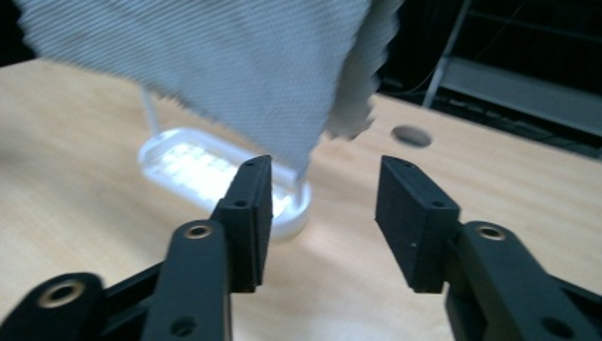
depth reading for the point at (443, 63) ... 141.3 cm
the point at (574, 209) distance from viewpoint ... 30.5 cm
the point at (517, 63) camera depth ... 156.3 cm
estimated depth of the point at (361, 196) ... 29.3 cm
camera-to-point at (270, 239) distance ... 24.0 cm
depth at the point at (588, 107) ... 124.4 cm
